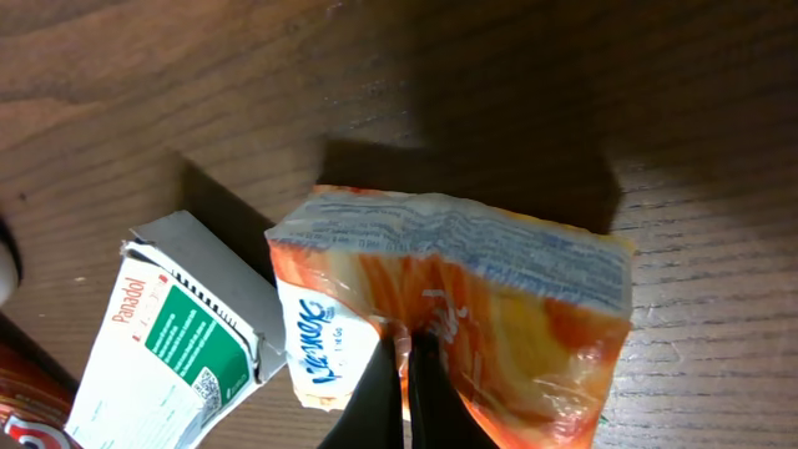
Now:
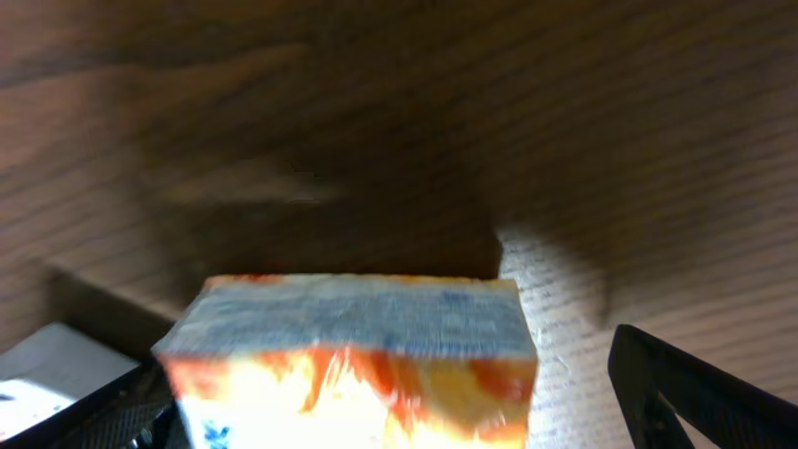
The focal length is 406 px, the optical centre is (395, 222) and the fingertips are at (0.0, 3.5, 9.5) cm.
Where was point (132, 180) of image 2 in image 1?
[258, 84]
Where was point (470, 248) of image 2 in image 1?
[583, 195]
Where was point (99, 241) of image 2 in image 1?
[225, 141]
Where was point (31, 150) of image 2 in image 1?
[183, 49]
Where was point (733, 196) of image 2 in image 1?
out of view
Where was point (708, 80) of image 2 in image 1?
out of view
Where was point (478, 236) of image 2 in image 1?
[596, 183]
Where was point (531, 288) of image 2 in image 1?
[652, 254]
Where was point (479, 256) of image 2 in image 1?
[592, 206]
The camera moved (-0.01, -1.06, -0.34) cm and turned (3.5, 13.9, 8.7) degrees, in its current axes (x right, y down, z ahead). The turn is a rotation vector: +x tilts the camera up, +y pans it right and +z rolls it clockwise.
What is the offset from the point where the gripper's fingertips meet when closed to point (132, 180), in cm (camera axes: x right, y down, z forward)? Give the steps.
Match in image 1: (258, 84)
Lens distortion: small
Corrected for the turn = (258, 84) rotated by (-3.5, -13.9, -8.7) degrees = (119, 128)
Parallax in y = 128 - 180 = -52 px
Pixels from centre = 128 - 222 = -94 px
Depth = (focal length * move down - pixels from centre * move ahead) / parallax = (406 * (-1.06) - (-94) * (-0.34)) / (-52) = (-430.36 - 31.96) / (-52) = -462.32 / (-52) = 8.9 cm
Right of the camera = (x - centre x) * depth / focal length = (132 - 395) * 8.9 / 406 = -5.8 cm
Down from the camera = (y - centre y) * depth / focal length = (180 - 222) * 8.9 / 406 = -0.9 cm
Offset = (right, down, depth) - fingertips = (-5.8, -0.9, 8.9) - (0.0, 3.5, 9.5) = (-5.8, -4.4, -0.6) cm
Is that point where the fingertips would close? no
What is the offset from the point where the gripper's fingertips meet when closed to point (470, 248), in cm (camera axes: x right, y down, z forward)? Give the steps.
Match in image 1: (583, 195)
Lens distortion: small
Corrected for the turn = (583, 195) rotated by (-3.5, -13.9, -8.7) degrees = (470, 202)
Parallax in y = 202 - 248 = -46 px
Pixels from centre = 202 - 222 = -20 px
Depth = (focal length * move down - pixels from centre * move ahead) / parallax = (406 * (-1.06) - (-20) * (-0.34)) / (-46) = (-430.36 - 6.8) / (-46) = -437.16 / (-46) = 9.5 cm
Right of the camera = (x - centre x) * depth / focal length = (470 - 395) * 9.5 / 406 = 1.8 cm
Down from the camera = (y - centre y) * depth / focal length = (248 - 222) * 9.5 / 406 = 0.6 cm
Offset = (right, down, depth) - fingertips = (1.8, 0.6, 9.5) - (0.0, 3.5, 9.5) = (1.8, -2.9, 0.0) cm
Is that point where the fingertips would close? no
